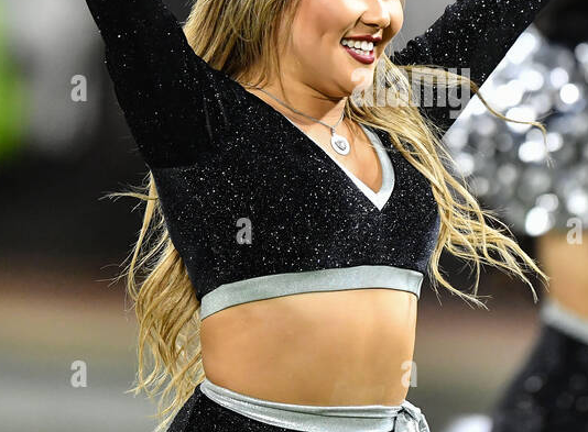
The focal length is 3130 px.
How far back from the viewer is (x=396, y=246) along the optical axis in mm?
3898

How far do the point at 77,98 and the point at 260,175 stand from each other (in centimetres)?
514

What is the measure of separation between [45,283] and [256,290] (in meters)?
5.20

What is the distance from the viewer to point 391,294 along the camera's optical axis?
3.90m

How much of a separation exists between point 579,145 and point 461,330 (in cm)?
122

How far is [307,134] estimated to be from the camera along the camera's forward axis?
12.9ft

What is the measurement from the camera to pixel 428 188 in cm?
409

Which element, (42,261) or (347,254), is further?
(42,261)

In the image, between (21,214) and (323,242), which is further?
(21,214)

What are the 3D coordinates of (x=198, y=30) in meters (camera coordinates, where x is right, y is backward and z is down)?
(-0.13, -4.17, -0.25)

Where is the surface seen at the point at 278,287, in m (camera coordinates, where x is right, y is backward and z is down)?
(-0.02, -3.76, 0.09)

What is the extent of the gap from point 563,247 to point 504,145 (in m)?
0.34

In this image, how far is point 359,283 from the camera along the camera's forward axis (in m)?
3.83

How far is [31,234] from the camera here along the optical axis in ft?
29.2

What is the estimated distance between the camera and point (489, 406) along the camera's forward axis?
8.99 metres

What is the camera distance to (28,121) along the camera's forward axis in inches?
352

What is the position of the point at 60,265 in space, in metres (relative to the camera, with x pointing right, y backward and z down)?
(-0.66, -8.91, 0.14)

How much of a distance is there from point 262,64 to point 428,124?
47cm

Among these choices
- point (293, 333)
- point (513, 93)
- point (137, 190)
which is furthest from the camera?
point (513, 93)

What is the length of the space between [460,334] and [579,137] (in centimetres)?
124

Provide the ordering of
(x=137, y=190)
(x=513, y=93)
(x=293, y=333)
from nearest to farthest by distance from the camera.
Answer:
(x=293, y=333)
(x=137, y=190)
(x=513, y=93)

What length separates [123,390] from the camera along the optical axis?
8890 millimetres

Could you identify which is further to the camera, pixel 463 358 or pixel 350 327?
pixel 463 358
